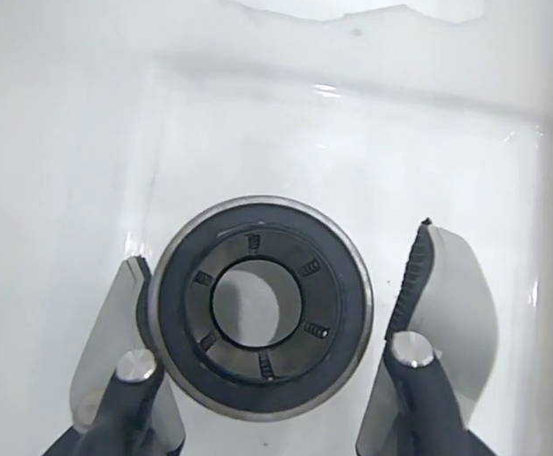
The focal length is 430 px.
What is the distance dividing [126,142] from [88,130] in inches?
0.56

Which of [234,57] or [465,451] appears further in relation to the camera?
[234,57]

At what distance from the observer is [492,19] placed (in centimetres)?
13.0

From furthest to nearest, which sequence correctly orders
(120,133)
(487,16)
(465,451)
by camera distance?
(120,133) → (487,16) → (465,451)

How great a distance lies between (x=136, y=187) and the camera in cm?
16.8

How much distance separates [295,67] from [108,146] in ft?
0.260

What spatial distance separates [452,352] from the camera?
0.091 m

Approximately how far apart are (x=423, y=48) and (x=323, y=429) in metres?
0.146

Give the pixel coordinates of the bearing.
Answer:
(265, 309)

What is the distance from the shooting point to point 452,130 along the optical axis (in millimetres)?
178

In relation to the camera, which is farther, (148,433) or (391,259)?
(391,259)

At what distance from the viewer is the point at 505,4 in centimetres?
12.3

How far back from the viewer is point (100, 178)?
0.164m

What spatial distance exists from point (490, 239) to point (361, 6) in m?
0.104

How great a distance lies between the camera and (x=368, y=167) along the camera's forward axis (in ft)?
0.573

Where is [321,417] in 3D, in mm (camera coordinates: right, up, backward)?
(16, -74, -158)

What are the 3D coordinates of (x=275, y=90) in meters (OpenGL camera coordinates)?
(-0.002, 0.056, -0.177)

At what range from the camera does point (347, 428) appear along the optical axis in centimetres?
15.8
